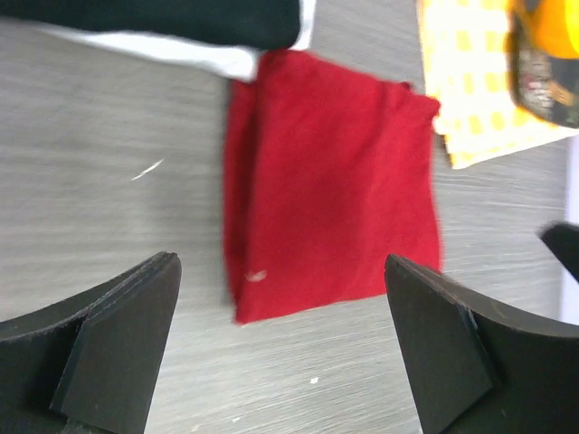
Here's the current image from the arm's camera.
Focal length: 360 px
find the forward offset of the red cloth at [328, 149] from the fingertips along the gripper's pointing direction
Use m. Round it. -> Approx. 0.14 m.
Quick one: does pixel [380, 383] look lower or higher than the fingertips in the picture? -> Lower.
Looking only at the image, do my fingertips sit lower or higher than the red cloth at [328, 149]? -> Lower.
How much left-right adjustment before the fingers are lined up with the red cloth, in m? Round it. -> 0.04 m to the right.
